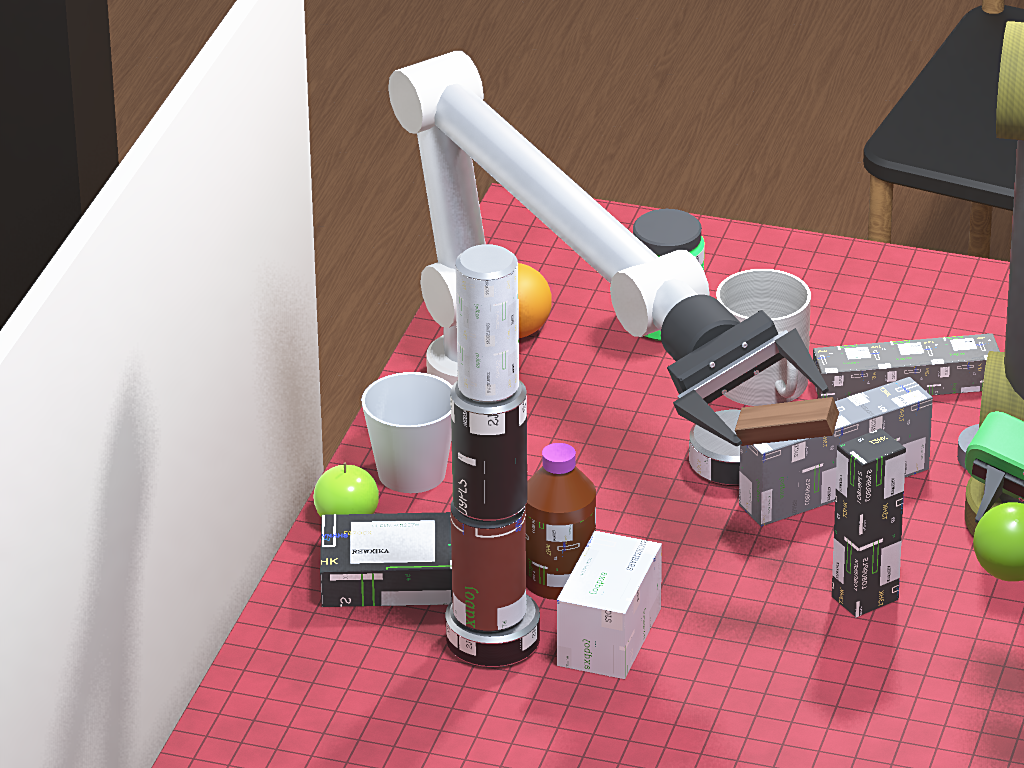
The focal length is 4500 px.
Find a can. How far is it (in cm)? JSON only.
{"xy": [488, 571], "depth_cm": 397.7}
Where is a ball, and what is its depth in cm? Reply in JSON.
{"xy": [1001, 542], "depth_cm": 376.0}
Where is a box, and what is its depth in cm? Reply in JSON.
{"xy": [903, 361], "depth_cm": 436.4}
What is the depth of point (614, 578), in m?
4.02
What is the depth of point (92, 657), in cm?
435.7
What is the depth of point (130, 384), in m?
4.34
